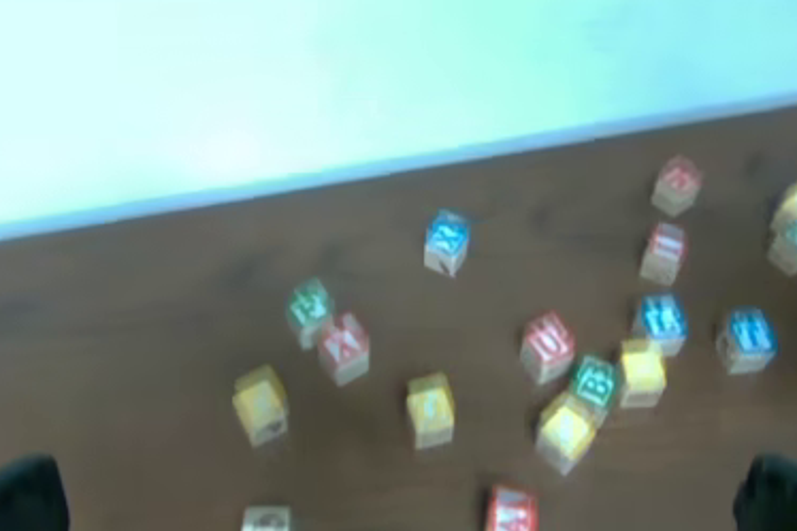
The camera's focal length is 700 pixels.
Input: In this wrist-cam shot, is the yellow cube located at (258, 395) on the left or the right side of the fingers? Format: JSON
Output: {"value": "left"}
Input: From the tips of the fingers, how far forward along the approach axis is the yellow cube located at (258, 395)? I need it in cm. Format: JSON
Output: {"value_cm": 34.5}
